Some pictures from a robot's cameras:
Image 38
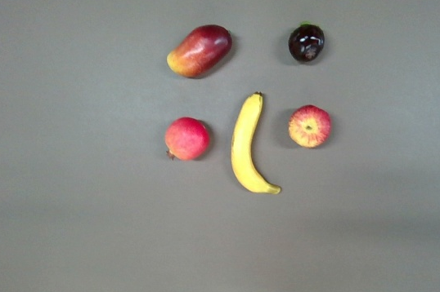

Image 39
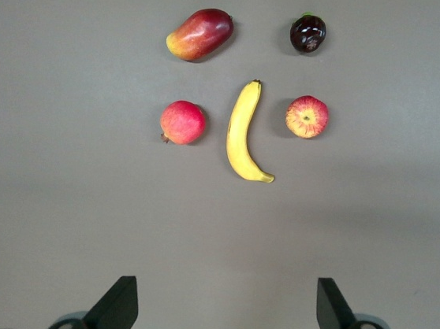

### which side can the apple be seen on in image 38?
right

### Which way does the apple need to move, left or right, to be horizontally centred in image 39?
left

